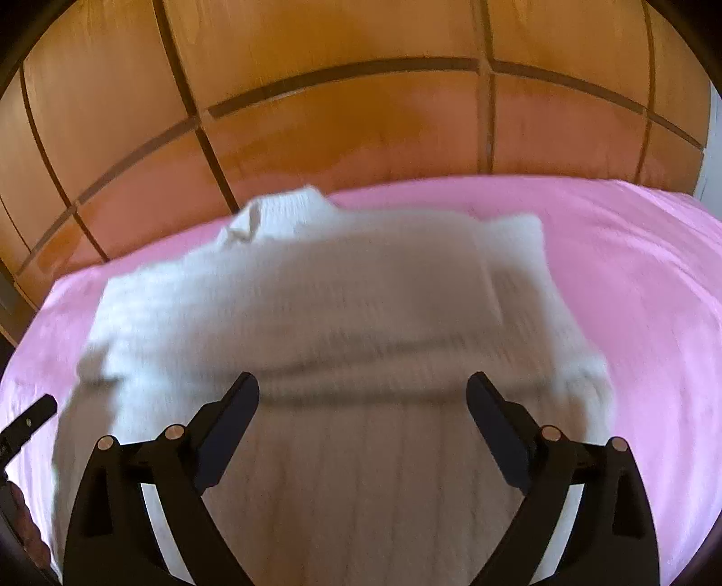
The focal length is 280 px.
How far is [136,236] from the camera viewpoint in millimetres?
417

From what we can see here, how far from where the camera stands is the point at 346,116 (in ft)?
1.062

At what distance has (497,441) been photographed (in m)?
0.084

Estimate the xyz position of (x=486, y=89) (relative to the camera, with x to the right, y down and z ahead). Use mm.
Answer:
(181, -306, 276)

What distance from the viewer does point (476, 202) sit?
0.976 feet

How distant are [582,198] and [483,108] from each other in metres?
0.195

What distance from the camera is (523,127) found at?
31.6 cm

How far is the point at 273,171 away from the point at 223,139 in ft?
0.317

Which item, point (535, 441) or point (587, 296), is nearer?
point (535, 441)

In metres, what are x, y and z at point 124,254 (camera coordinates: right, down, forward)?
(-0.505, -0.109, 0.437)

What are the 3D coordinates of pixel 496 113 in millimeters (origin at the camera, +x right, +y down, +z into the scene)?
(205, -284, 304)

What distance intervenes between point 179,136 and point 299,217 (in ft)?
0.845

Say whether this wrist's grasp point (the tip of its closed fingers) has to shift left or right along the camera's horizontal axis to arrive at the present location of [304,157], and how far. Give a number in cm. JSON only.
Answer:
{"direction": "left", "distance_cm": 8.1}

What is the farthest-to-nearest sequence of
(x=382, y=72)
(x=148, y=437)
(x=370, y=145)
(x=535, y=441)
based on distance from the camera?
(x=370, y=145) → (x=382, y=72) → (x=148, y=437) → (x=535, y=441)

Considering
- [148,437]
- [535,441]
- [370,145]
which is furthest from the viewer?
[370,145]

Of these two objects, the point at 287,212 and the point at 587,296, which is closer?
the point at 587,296

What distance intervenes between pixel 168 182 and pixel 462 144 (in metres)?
0.479

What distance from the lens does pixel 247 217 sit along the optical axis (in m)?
0.311

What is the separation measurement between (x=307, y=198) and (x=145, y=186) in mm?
326

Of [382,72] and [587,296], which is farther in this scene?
[382,72]

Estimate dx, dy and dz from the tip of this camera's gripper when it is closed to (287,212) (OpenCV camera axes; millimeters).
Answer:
(-84, -144, 177)

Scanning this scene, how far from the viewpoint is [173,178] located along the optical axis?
1.150 ft

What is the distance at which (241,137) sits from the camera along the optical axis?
328mm

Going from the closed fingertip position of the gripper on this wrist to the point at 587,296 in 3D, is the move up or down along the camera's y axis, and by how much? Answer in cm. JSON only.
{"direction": "up", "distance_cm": 4.3}

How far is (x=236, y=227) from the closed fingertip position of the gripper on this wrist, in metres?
0.271

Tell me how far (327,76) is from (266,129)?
0.381ft

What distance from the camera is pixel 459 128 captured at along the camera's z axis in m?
0.335
